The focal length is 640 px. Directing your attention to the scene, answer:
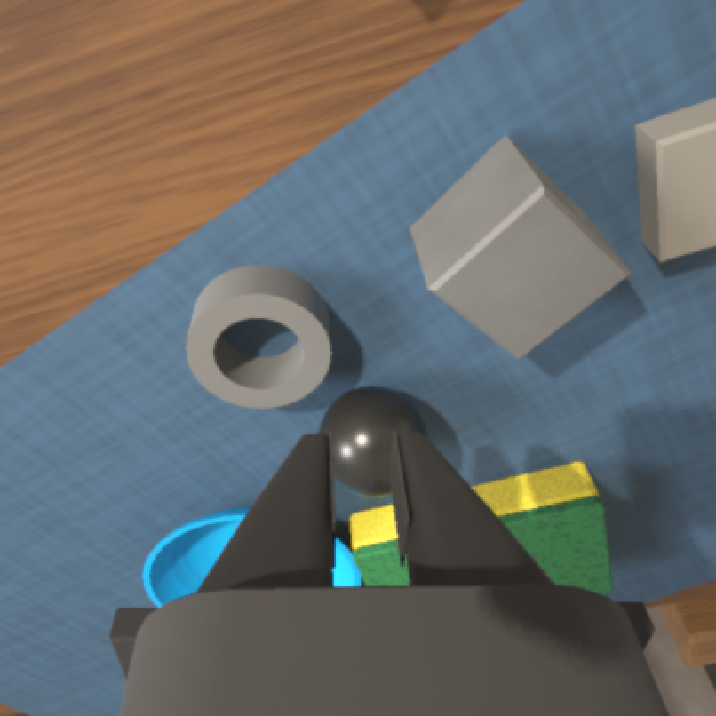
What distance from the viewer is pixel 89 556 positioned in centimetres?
32.1

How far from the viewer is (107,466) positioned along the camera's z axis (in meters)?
0.281

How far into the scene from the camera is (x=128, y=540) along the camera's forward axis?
0.315m

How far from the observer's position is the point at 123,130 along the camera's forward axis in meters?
0.192

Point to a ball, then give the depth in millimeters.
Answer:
(368, 436), 231 millimeters

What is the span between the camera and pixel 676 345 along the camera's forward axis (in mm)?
261

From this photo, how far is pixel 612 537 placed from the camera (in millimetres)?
337

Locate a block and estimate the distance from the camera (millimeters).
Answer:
[514,251], 181 millimeters

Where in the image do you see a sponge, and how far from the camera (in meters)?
(532, 510), 0.284 meters

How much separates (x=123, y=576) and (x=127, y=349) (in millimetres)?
153

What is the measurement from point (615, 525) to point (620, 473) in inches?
1.54

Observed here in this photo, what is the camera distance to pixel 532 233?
0.582 feet

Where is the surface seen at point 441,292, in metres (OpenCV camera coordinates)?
(0.024, -0.019, 0.187)

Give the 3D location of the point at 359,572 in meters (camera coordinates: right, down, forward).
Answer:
(0.000, 0.102, 0.306)

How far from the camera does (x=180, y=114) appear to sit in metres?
0.190

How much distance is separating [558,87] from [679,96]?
0.038m

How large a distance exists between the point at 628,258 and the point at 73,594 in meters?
0.317
